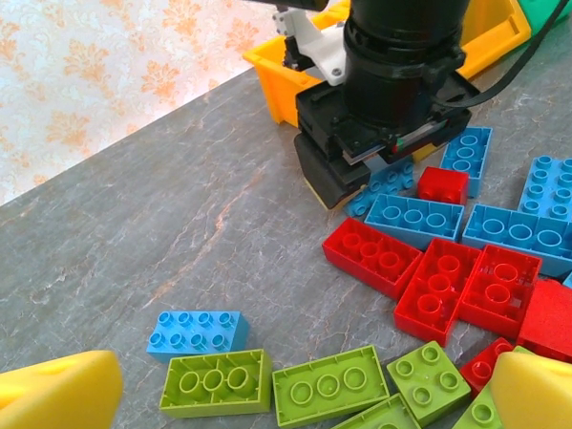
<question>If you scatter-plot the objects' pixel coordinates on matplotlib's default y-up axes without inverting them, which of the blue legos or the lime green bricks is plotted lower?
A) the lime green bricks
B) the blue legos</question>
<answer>B) the blue legos</answer>
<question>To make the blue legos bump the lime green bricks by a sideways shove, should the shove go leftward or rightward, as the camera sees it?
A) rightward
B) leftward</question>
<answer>B) leftward</answer>
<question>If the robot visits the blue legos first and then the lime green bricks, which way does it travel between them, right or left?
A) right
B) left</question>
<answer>B) left</answer>
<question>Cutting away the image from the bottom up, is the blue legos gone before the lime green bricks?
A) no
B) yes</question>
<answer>A) no</answer>
